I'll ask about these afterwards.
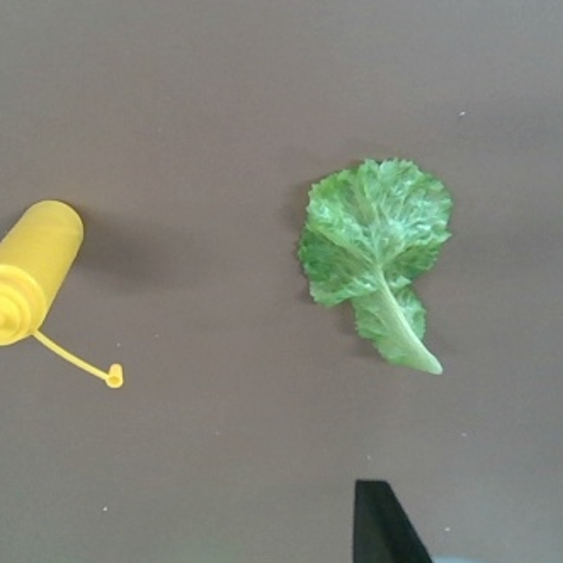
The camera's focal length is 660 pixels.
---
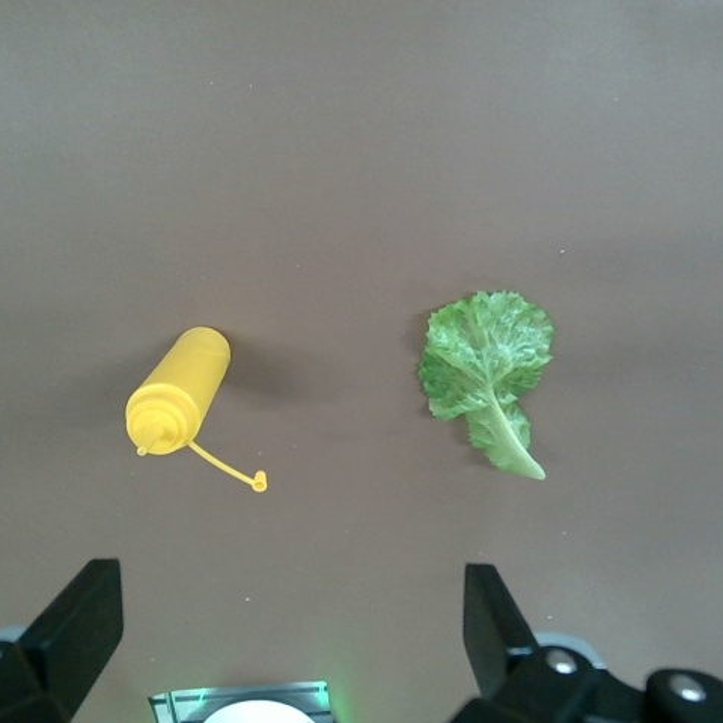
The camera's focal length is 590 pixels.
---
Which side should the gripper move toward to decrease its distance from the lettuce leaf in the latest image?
right
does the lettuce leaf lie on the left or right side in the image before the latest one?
right
